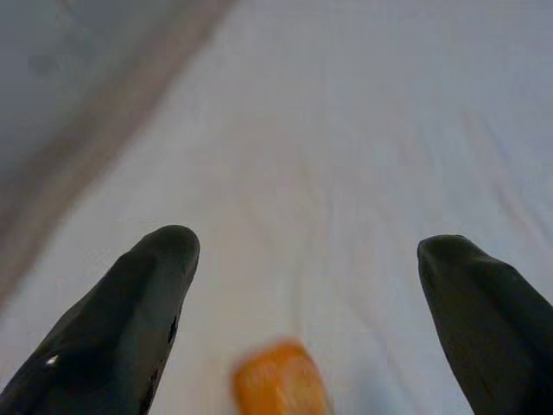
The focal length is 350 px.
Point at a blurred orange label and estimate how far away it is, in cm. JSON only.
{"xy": [278, 380], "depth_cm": 23.5}
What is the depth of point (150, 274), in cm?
7.2
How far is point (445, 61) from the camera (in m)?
0.505
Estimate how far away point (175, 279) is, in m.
0.083
